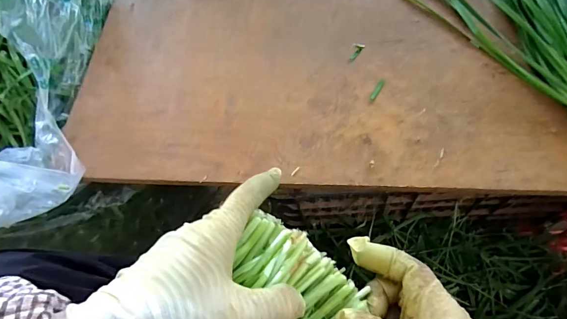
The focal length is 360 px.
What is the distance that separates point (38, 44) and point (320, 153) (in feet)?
1.129

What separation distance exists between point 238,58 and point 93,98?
0.190 m

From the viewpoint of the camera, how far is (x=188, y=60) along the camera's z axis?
508mm

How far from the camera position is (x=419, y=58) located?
1.478 ft

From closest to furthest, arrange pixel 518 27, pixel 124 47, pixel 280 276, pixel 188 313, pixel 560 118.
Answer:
1. pixel 188 313
2. pixel 280 276
3. pixel 560 118
4. pixel 518 27
5. pixel 124 47

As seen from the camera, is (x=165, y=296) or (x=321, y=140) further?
(x=321, y=140)

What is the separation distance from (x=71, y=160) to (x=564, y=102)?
0.570 m

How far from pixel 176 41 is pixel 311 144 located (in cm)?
25.2

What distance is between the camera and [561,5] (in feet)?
1.368

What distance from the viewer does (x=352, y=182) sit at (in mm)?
390

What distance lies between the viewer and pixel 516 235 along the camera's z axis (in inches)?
22.80

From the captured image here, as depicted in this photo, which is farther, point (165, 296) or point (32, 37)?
point (32, 37)

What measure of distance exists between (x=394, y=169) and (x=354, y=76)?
5.33 inches

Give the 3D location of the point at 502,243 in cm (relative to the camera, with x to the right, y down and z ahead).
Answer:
(37.8, 14.5, 57.0)

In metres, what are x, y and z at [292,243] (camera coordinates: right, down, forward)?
(0.006, 0.050, 0.211)

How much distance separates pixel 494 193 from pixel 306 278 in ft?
1.098

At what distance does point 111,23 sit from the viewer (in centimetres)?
54.8

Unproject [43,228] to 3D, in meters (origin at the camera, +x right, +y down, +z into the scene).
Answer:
(-0.297, 0.088, 0.494)

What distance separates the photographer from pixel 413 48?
45.8cm

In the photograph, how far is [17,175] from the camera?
40.9 centimetres

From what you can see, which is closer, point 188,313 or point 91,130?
point 188,313

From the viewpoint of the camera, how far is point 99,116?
48.3cm

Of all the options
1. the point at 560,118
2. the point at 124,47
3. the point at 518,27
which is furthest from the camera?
the point at 124,47
